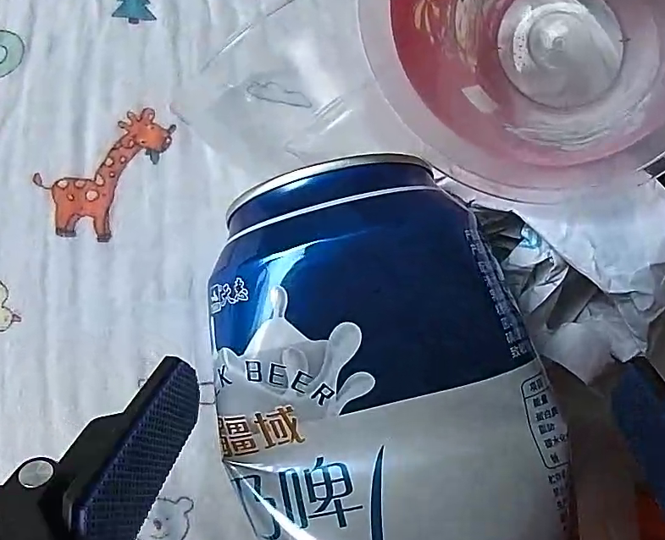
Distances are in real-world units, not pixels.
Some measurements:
What's the as-the-crow-flies distance from the spot at <424, 41> to the spot at <453, 33>?
Answer: 0.010 meters
What's the as-the-crow-flies distance from the spot at <174, 314> to the spot at <540, 504>?
Answer: 0.104 meters
What's the as-the-crow-flies distance from the spot at <604, 372> to the spot at <193, 280>?
Answer: 0.113 meters
How far into the scene is the spot at <193, 280>, counting from the camera?
Answer: 0.145 meters
The spot at <163, 58> — depth?
Answer: 0.161 meters
the depth at the spot at <174, 314>?
Answer: 0.141 meters
Which one is less deep in the scene, the spot at <540, 504> or the spot at <424, 41>?
Answer: the spot at <540, 504>
